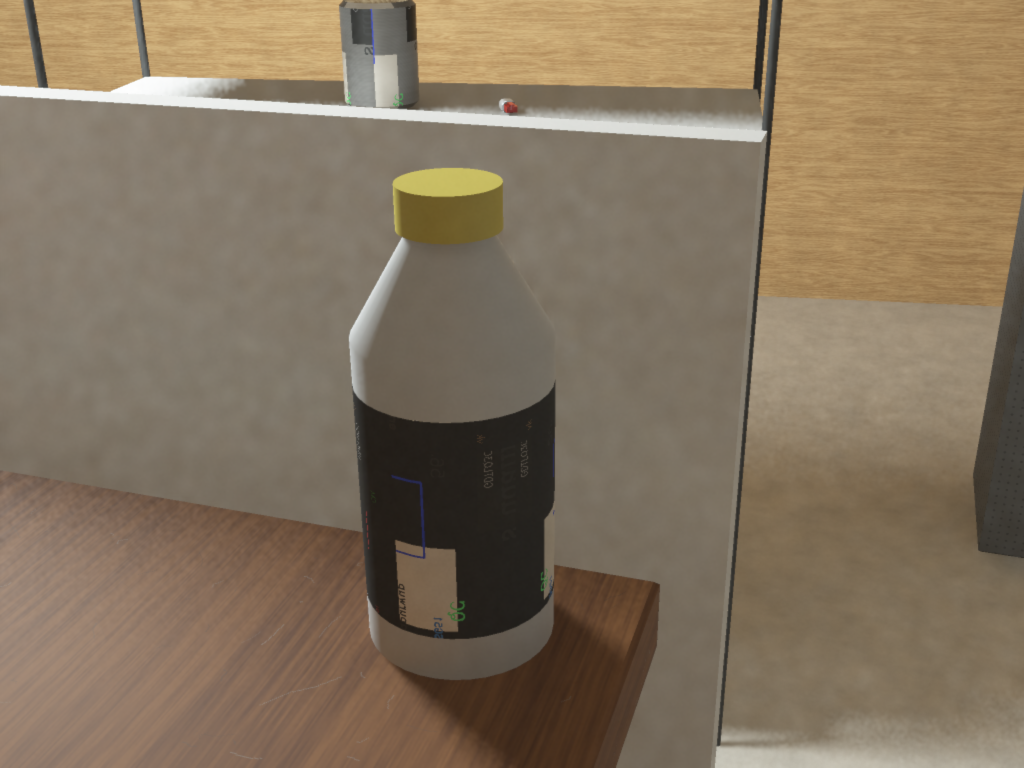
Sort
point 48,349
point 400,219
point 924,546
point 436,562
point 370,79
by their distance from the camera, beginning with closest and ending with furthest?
point 400,219, point 436,562, point 48,349, point 370,79, point 924,546

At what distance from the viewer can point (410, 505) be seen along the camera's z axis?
0.33 m

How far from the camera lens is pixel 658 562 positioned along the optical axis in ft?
1.75

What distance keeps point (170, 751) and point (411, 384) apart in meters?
0.12

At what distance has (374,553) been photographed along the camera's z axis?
35.0 centimetres

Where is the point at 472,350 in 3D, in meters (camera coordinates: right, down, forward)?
(-0.011, -0.009, 0.313)

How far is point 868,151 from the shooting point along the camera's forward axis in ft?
9.05

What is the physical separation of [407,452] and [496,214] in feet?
0.23

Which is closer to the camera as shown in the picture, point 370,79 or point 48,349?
point 48,349

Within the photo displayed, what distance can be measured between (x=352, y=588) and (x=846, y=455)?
74.80 inches

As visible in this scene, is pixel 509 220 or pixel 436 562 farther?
pixel 509 220

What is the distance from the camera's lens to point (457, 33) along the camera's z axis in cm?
278.9

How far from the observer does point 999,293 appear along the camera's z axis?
2850 millimetres

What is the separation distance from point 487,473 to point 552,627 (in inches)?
2.99

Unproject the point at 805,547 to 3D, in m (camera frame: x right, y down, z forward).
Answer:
(0.472, 0.263, 1.891)

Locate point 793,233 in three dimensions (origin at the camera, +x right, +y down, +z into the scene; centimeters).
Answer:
(68.7, -36.7, 286.6)

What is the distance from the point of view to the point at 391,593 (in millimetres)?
349

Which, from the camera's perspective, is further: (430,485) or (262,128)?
(262,128)

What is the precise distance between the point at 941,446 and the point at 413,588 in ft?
6.69

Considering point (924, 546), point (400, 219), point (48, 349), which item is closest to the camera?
point (400, 219)

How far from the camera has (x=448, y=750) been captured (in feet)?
1.07

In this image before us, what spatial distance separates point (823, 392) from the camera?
95.42 inches
